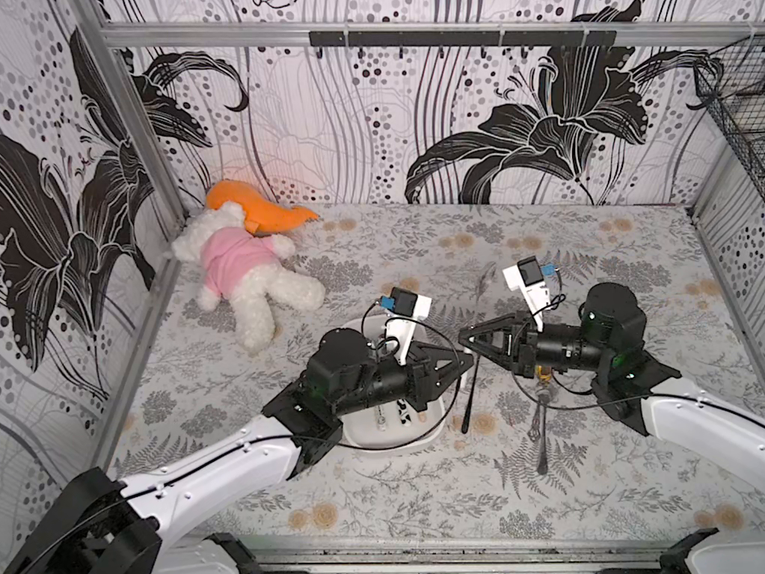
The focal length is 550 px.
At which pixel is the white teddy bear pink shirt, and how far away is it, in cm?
(243, 266), 103.0 cm
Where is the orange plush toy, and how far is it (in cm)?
(263, 217), 116.0 cm
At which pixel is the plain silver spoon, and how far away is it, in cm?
(544, 394), 94.9 cm
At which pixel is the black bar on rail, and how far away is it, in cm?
(330, 40), 93.7 cm
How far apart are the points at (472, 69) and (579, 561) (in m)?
0.837
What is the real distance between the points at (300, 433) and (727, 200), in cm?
104.6
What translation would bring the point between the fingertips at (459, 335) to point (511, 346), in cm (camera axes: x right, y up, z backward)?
6.3, -0.9, 3.9
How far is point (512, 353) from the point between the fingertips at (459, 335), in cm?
7.8
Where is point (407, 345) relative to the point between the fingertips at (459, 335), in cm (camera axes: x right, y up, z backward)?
-7.1, -0.5, 5.7
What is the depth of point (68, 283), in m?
0.880
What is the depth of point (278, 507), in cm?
84.1
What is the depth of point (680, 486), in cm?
85.4
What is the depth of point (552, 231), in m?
1.198
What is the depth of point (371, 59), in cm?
99.9
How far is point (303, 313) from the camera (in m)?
1.063
